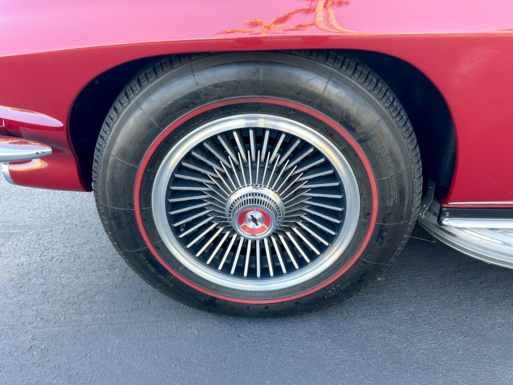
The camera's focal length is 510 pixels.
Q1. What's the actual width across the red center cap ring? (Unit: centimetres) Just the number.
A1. 6.6

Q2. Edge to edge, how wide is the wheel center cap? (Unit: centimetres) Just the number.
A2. 12.0

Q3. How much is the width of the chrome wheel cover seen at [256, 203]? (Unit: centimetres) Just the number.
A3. 43.3

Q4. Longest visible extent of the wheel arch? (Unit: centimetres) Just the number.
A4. 79.0

